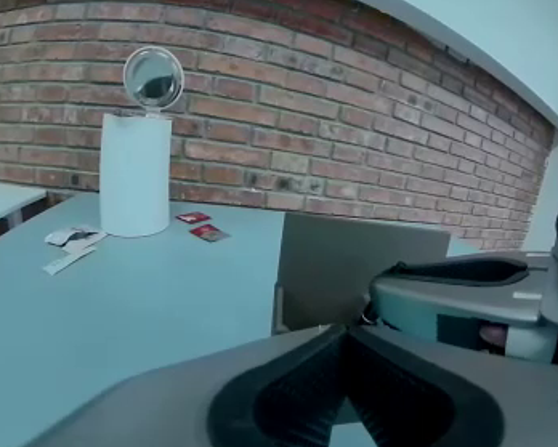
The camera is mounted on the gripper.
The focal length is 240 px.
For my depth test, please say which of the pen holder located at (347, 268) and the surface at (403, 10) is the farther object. The surface at (403, 10).
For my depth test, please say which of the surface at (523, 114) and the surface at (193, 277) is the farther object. The surface at (523, 114).
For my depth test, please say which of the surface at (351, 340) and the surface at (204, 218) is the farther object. The surface at (204, 218).
